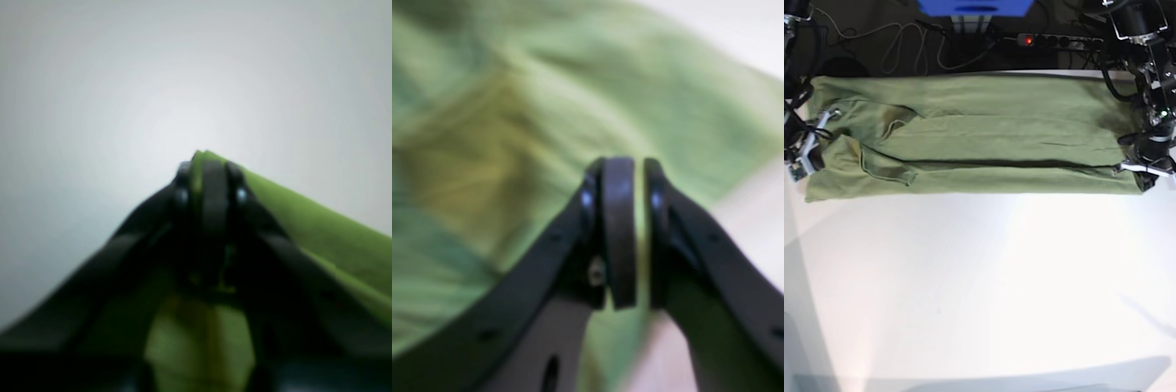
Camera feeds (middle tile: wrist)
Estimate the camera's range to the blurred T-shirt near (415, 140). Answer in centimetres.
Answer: Around 16 centimetres.
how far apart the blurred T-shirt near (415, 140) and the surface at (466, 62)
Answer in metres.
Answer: My estimate is 0.04 metres.
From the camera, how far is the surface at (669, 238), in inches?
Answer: 3 inches or so.
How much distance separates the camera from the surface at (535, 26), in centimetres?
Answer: That's 16 centimetres.
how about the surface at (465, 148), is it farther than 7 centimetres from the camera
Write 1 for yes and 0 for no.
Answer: 1
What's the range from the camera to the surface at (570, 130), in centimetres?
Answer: The surface at (570, 130) sits about 16 centimetres away.
